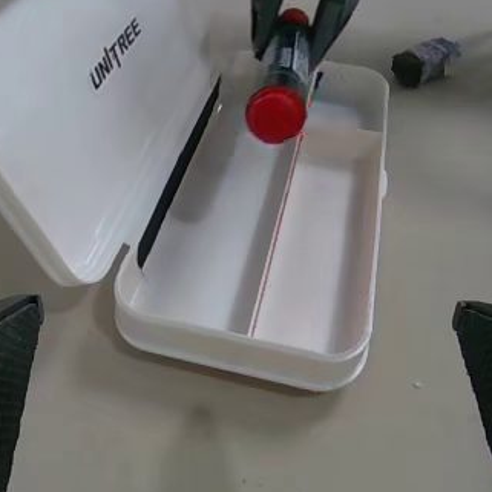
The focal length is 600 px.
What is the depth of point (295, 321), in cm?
21.6
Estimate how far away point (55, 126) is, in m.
0.19
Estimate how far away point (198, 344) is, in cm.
19.5
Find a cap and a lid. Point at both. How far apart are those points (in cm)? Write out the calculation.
Cap: at (276, 109), depth ≈ 21.7 cm
Lid: at (68, 78), depth ≈ 20.2 cm
Offset in the image plane ≈ 7.2 cm
Depth offset = 21.7 − 20.2 = 1.5 cm
Total distance = √(offset in the image plane² + depth offset²) = √(7.2² + 1.5²) = 7.4 cm
